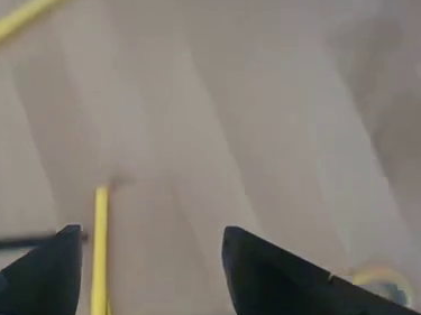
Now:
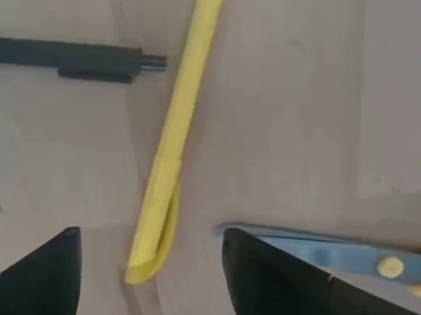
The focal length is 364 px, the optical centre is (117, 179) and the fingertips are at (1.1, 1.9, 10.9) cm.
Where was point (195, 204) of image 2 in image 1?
[123, 313]
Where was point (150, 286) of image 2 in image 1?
out of view
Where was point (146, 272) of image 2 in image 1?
out of view
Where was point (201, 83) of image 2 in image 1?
[107, 243]
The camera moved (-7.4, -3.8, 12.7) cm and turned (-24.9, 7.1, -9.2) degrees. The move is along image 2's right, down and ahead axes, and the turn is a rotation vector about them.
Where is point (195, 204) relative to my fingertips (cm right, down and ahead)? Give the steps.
In image 1: (123, 313)
Lens distortion: small
With the camera's turn undone = (123, 313) rotated by (24.9, -7.1, 9.2) degrees = (70, 146)
Disparity in x = 70 - 195 = -125 px
Pixels from centre = 70 - 117 = -47 px
Depth = (focal length * move right - pixels from centre * move ahead) / disparity = (364 * (-7.4) - (-47) * 12.7) / (-125) = (-2693.6 - (-596.9)) / (-125) = -2096.7 / (-125) = 16.8 cm
Right of the camera = (x - centre x) * depth / focal length = (195 - 117) * 16.8 / 364 = 3.6 cm
Down from the camera = (y - centre y) * depth / focal length = (204 - 179) * 16.8 / 364 = 1.2 cm
From the fingertips = (right, down, depth) - fingertips = (3.6, 1.2, 16.8) - (1.1, 1.9, 10.9) = (2.5, -0.7, 5.9) cm
Between the fingers? no
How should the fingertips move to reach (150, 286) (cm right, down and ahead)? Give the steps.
In image 1: out of view, so can't triangulate
Depth ~ 18.2 cm
Right of the camera = (x - centre x) * depth / focal length = (150 - 117) * 18.2 / 364 = 1.7 cm
Down from the camera = (y - centre y) * depth / focal length = (286 - 179) * 18.2 / 364 = 5.3 cm
From the fingertips = (right, down, depth) - fingertips = (1.7, 5.3, 18.2) - (1.1, 1.9, 10.9) = (0.6, 3.4, 7.3) cm
Between the fingers? no
